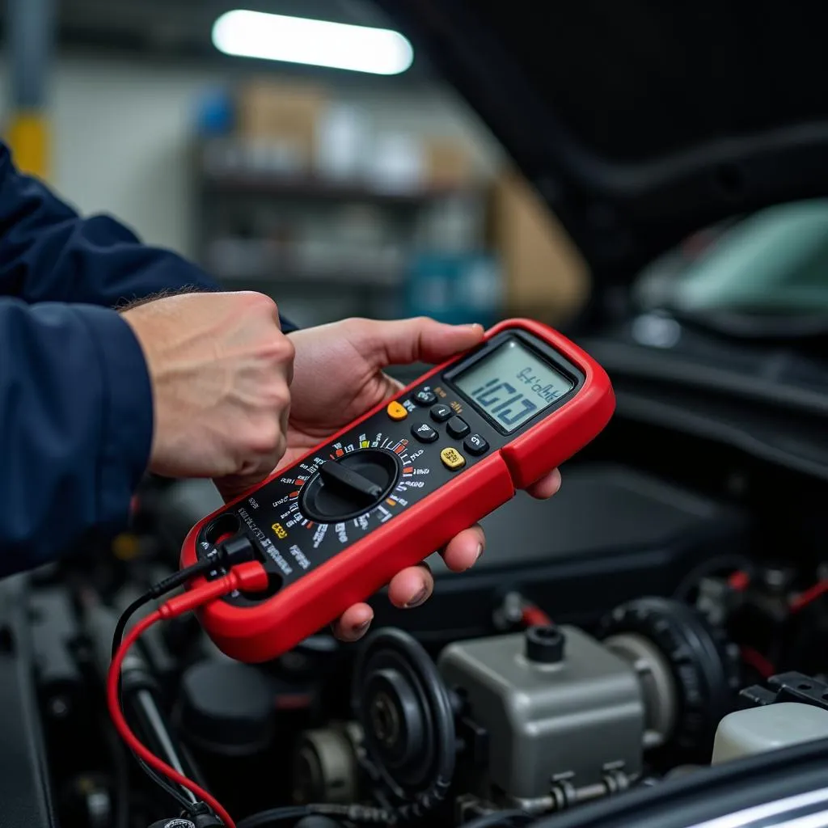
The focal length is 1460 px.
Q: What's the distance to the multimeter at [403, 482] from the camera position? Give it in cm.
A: Maybe 54.5 cm.
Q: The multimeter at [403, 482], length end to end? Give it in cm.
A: I'd put the multimeter at [403, 482] at 17.5 cm.
